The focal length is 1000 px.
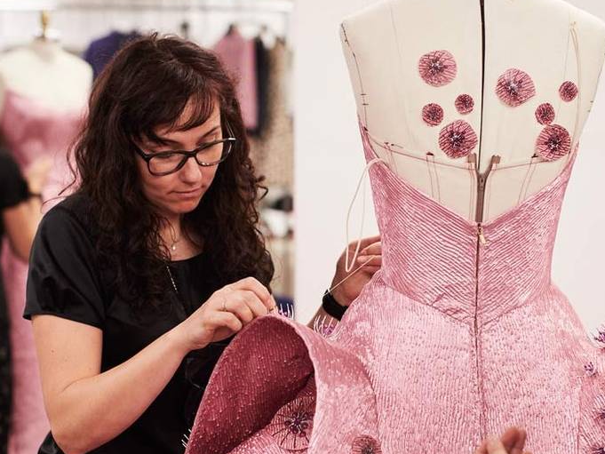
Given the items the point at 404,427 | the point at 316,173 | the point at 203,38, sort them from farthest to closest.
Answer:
the point at 203,38
the point at 316,173
the point at 404,427

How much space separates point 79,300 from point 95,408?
0.53 feet

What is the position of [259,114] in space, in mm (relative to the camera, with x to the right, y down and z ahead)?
(-149, -395, 3540)

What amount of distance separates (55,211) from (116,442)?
35 cm

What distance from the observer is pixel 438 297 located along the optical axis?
1391 mm

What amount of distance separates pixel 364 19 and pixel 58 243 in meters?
0.55

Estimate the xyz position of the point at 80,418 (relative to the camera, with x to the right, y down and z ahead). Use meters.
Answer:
(-0.30, 0.26, 1.36)

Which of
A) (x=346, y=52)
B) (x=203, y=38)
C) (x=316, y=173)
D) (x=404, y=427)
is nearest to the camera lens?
(x=404, y=427)

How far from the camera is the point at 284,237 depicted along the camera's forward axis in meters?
3.77

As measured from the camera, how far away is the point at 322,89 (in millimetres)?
2563

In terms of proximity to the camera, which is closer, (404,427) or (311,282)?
(404,427)

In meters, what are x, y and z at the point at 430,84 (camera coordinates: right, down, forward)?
(0.18, -0.20, 1.42)

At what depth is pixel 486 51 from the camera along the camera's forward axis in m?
1.42

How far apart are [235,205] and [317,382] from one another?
1.70 feet

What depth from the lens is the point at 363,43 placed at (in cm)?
146

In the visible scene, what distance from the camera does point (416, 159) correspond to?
4.69 feet

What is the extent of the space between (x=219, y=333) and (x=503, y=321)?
1.29 feet

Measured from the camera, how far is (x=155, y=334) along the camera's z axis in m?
1.47

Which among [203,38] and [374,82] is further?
[203,38]

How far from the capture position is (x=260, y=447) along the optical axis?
4.21 feet

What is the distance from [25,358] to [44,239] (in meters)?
1.94

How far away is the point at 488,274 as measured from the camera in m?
1.39
